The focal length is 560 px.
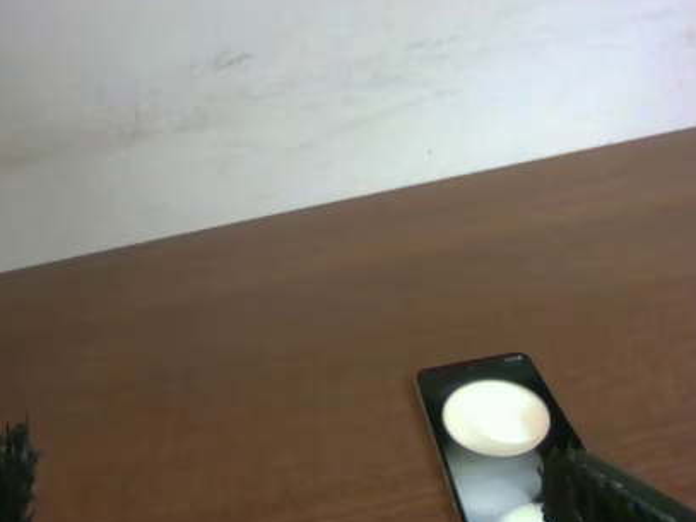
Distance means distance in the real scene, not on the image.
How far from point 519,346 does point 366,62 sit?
12.93 inches

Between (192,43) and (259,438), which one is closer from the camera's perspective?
(259,438)

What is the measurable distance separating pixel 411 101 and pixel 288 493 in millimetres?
419

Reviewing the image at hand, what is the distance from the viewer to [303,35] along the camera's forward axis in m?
0.539

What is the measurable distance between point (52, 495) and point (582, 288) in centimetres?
37.7

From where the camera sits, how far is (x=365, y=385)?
35.8 centimetres

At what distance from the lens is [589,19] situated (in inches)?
22.31

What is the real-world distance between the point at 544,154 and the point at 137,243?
18.24 inches

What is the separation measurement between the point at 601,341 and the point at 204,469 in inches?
10.10

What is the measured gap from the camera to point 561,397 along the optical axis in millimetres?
325

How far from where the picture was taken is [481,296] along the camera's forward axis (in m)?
0.422

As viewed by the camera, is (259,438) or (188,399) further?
(188,399)

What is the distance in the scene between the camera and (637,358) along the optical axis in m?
0.343

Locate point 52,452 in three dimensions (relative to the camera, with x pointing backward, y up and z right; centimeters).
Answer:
(-34.7, -12.7, -19.6)

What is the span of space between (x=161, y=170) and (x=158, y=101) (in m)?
0.072

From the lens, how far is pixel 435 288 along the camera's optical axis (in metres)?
0.441

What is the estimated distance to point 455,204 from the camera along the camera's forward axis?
564 mm

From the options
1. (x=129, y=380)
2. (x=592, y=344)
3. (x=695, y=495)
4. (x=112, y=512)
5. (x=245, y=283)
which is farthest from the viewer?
(x=245, y=283)

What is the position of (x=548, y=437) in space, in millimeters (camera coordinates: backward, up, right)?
(-299, -93, 105)

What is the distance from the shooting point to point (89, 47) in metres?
0.517

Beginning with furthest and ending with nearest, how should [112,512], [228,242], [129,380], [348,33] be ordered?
[228,242]
[348,33]
[129,380]
[112,512]

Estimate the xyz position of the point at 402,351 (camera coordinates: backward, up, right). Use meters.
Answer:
(-0.383, -0.062, 0.037)

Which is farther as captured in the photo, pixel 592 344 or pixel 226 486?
pixel 592 344
